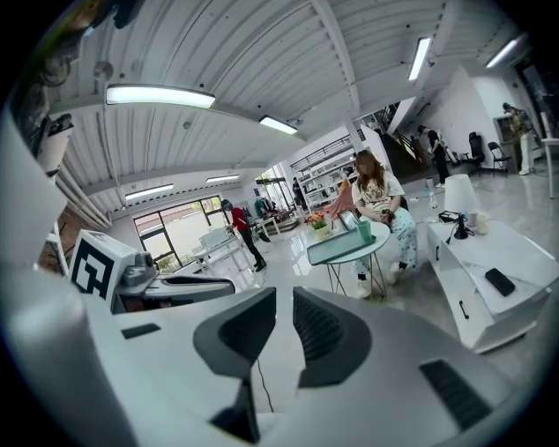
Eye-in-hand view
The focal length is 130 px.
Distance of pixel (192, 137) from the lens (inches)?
80.4 in, roughly.
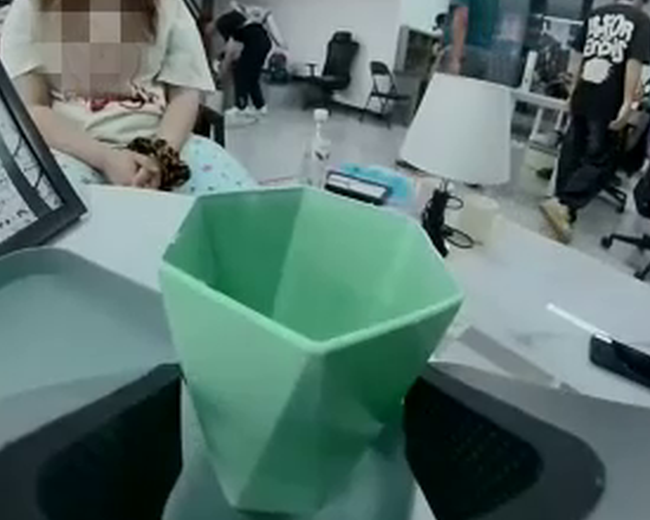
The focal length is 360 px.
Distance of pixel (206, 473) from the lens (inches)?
4.6 in, roughly.
